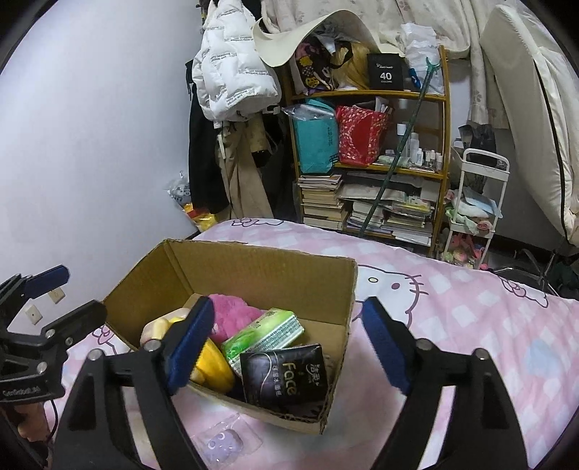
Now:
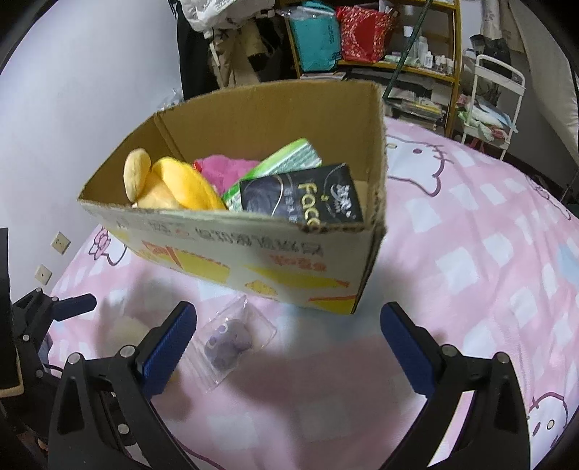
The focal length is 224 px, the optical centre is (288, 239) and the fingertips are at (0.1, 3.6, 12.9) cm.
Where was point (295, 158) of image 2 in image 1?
[282, 328]
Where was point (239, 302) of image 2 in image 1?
[233, 417]
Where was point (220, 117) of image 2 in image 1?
[223, 263]
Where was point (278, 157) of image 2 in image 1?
[270, 327]
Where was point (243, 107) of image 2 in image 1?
[243, 260]
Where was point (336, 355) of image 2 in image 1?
[308, 461]
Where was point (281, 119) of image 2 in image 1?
[275, 277]
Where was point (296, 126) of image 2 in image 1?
[287, 284]
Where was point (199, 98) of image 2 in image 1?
[206, 243]
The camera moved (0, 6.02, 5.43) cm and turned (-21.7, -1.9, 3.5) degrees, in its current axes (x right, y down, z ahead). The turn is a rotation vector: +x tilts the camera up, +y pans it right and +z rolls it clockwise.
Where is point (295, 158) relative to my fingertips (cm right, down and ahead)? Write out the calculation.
Same point in image 1: (282, 328)
Lens distortion: too large to triangulate
Depth ≈ 14.7 cm
Right of the camera ≈ 0.5 cm
Down from the camera ≈ -5.6 cm
From the fingertips = (right, down, depth) - fingertips = (0.5, -5.6, 14.7) - (0.1, 3.6, 12.9) = (0.4, -9.2, 1.8) cm
Between the fingers? no
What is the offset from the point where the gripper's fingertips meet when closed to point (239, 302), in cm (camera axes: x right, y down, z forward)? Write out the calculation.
Same point in image 1: (233, 417)
Lens distortion: too large to triangulate
Depth ≈ 17.8 cm
Right of the camera ≈ -4.1 cm
Down from the camera ≈ 5.2 cm
From the fingertips = (right, down, depth) - fingertips = (-4.1, 5.2, 17.8) - (0.1, 3.6, 12.9) = (-4.2, 1.6, 4.9) cm
Between the fingers? no
